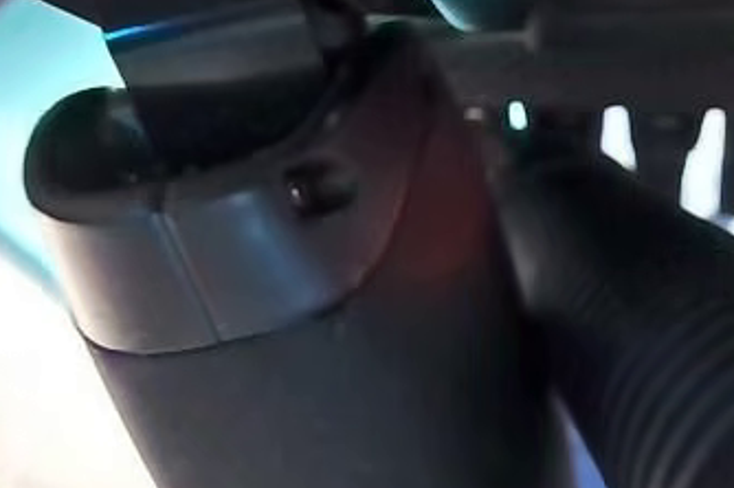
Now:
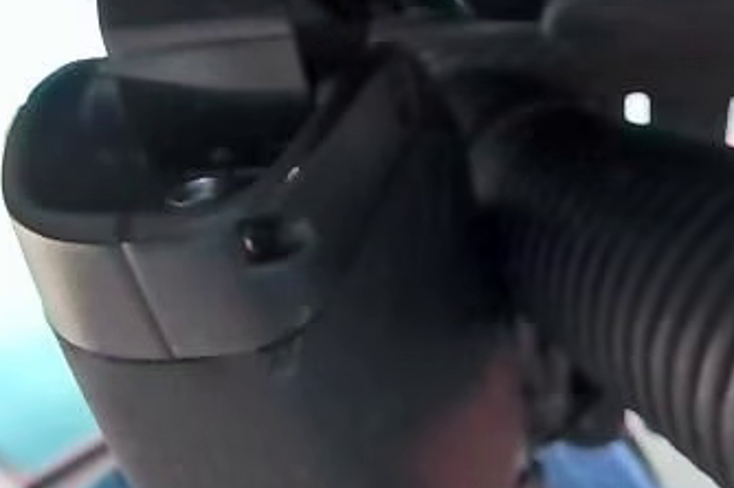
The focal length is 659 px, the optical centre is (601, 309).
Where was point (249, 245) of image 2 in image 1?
moved
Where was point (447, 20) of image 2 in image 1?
on the gripper
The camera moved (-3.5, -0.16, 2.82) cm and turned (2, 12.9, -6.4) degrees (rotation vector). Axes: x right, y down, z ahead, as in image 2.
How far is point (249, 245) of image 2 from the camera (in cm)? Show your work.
In image 1: it moved, so can't triangulate
Depth ≈ 5.3 cm
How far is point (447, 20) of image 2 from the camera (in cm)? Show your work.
In image 1: it moves with the camera, so can't triangulate
Depth ≈ 6.5 cm
